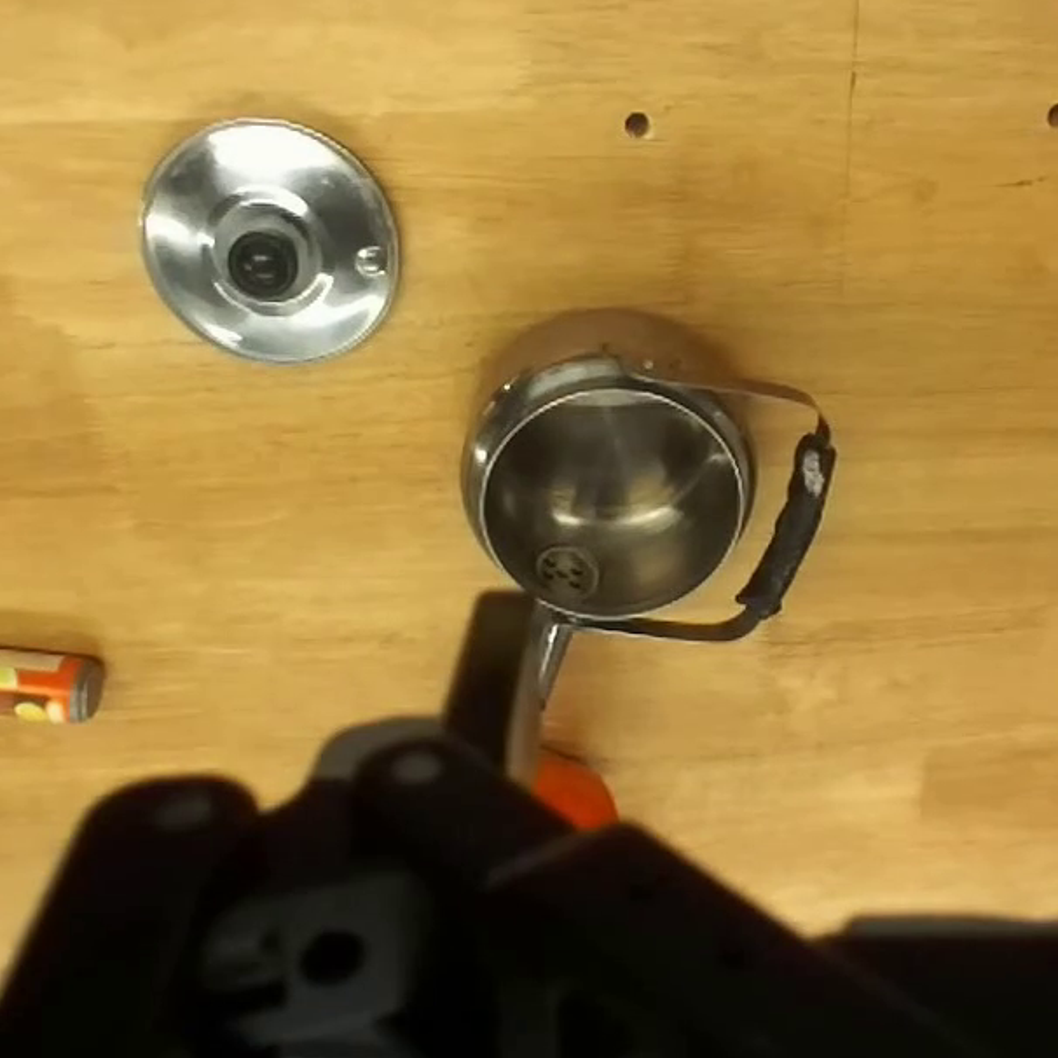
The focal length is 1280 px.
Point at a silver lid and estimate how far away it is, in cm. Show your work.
Position in the image: (273, 241)
Edge pixels: (144, 241), (397, 241)
Size in the image = 397 - 144 = 253 px
True size ≈ 9.3 cm
Distance from the camera = focal length * true size / size in the image = 1280 * 9.3 / 253 = 47.1 cm
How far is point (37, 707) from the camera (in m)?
0.561
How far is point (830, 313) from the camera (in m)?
0.517
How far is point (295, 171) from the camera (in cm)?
46.7
